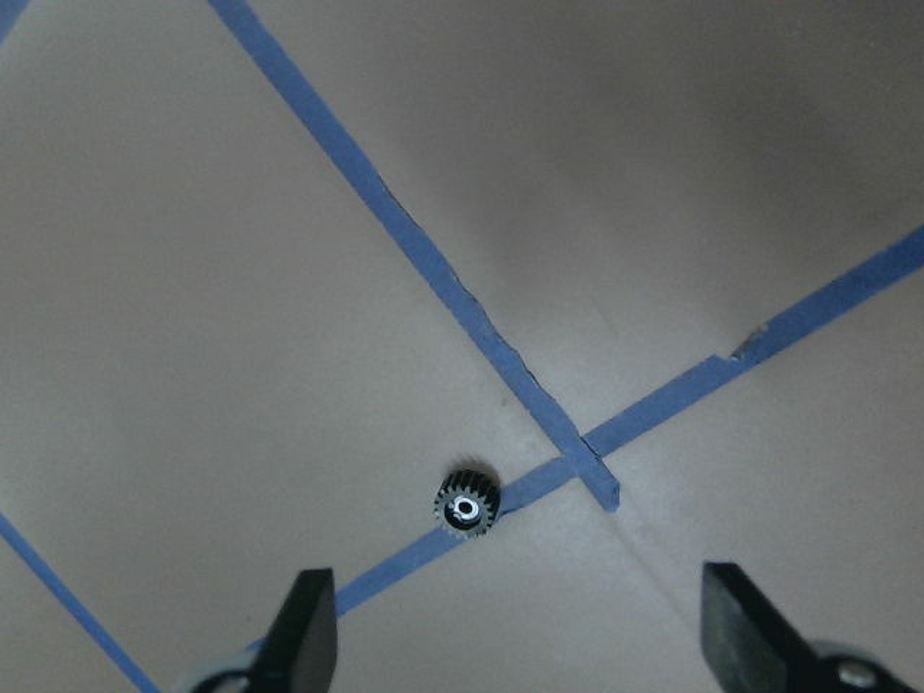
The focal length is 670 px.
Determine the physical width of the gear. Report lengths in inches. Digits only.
0.9

